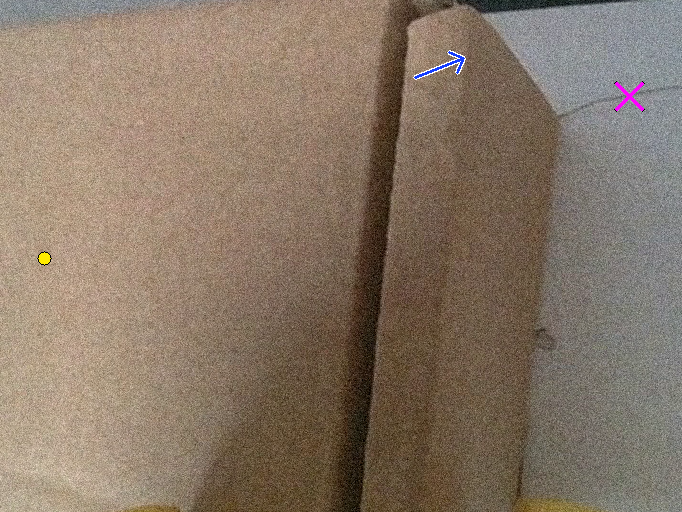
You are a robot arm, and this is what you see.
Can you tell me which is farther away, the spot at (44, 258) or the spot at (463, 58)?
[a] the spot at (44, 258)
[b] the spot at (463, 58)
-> a
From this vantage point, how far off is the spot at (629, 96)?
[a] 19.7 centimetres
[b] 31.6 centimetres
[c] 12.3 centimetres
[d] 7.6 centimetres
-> c
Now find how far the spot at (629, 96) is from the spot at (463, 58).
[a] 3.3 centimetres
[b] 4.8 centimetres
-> b
